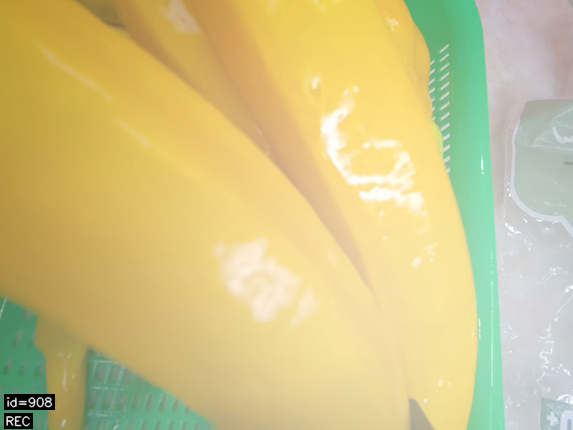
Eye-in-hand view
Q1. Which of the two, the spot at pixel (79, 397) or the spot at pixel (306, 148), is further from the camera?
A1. The spot at pixel (79, 397)

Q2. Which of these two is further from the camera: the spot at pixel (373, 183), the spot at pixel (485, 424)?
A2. The spot at pixel (485, 424)

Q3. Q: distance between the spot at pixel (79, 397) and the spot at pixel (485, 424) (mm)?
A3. 191 millimeters

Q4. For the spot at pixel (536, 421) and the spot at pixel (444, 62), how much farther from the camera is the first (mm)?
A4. 38 millimeters

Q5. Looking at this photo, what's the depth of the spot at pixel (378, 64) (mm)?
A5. 67 millimeters

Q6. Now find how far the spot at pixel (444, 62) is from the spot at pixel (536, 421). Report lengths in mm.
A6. 268 millimeters

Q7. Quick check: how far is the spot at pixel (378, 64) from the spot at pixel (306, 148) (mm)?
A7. 21 millimeters

